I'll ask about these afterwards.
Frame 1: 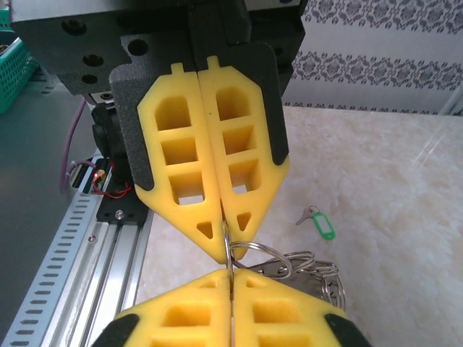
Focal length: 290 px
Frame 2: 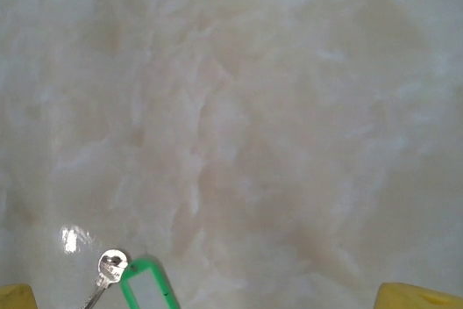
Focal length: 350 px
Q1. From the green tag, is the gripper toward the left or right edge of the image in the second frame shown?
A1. Right

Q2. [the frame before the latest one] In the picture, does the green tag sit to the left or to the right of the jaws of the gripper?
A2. Right

